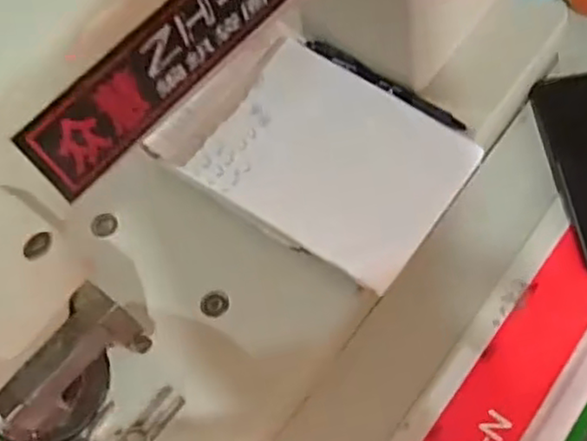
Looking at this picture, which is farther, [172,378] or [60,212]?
[172,378]

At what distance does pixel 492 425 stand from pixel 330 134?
223 mm

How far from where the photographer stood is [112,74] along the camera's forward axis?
270 millimetres

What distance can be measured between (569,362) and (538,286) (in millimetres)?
57

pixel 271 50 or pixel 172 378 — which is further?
pixel 271 50

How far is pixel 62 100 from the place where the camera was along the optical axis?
260 mm

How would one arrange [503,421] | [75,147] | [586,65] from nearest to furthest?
[75,147]
[503,421]
[586,65]

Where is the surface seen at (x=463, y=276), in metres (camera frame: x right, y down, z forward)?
(0.123, 0.040, 0.482)

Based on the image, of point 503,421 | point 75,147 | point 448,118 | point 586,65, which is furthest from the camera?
point 586,65

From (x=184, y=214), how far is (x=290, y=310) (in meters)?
0.099

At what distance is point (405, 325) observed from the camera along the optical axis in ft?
1.555

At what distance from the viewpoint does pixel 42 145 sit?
0.868 ft

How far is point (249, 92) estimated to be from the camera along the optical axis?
0.505 m

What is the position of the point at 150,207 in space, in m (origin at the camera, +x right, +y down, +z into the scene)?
(-0.092, -0.008, 0.477)

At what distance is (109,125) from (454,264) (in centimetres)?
28.6

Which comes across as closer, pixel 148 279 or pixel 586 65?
pixel 148 279

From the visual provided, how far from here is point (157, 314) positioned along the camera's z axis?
0.445 meters

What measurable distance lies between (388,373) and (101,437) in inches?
7.14

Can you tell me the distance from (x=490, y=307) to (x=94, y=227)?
274 mm

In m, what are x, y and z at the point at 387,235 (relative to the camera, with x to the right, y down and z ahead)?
(0.063, 0.010, 0.447)

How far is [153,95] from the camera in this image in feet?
0.962

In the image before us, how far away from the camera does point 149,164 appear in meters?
0.486

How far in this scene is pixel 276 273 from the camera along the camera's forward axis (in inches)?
17.60
